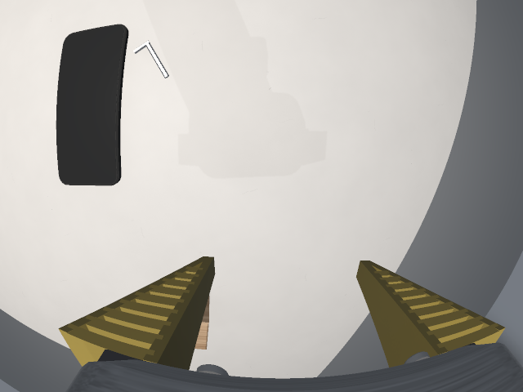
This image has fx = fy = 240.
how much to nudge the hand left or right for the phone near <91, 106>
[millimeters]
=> left by 157 mm
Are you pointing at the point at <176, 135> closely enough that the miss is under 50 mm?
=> nope
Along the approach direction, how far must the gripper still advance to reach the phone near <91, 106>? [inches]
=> approx. 3.4 in
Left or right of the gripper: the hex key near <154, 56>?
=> left
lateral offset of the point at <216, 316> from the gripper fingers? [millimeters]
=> left by 65 mm
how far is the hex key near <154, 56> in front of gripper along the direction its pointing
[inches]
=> approx. 4.0 in
